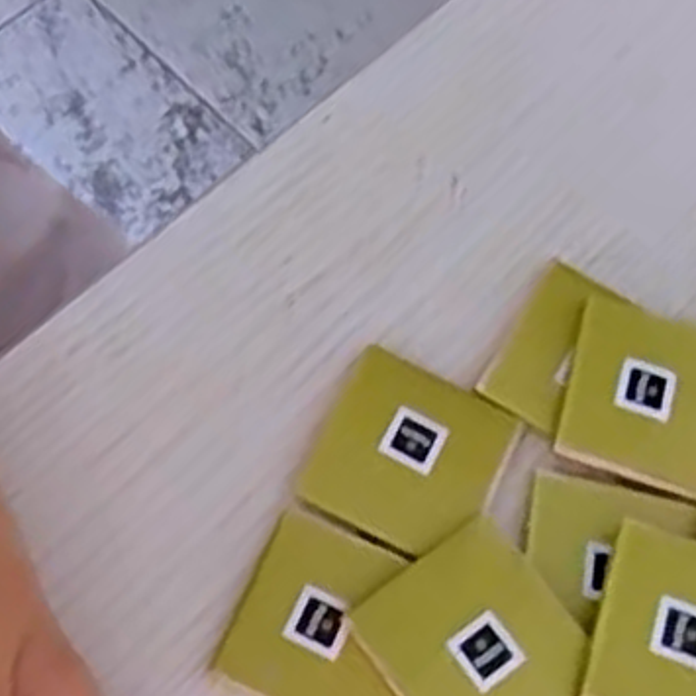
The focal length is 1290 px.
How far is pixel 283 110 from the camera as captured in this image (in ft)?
3.73

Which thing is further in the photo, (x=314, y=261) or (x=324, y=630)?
(x=314, y=261)

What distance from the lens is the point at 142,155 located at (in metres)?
1.10

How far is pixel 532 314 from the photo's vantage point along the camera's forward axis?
0.919ft

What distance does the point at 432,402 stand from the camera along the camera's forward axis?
26.8 centimetres

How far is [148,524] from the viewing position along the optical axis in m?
0.25

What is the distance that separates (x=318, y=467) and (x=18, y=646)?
70mm

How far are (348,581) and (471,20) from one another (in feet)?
0.46

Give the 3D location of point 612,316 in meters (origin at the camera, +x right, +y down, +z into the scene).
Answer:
(0.055, -0.007, 0.277)

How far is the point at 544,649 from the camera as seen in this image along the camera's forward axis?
0.809 feet

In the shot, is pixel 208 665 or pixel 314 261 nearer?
pixel 208 665

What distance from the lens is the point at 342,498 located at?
0.850 feet

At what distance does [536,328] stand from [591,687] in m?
0.07

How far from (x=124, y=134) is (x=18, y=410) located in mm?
879

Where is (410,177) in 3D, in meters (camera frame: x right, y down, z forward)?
(0.014, -0.038, 0.292)

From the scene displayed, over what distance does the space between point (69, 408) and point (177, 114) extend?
0.88m

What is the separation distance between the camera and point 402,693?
9.52 inches

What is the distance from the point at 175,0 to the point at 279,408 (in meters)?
0.96

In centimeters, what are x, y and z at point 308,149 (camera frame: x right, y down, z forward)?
(-0.9, -4.6, 29.8)

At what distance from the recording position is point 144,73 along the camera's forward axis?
1128 mm
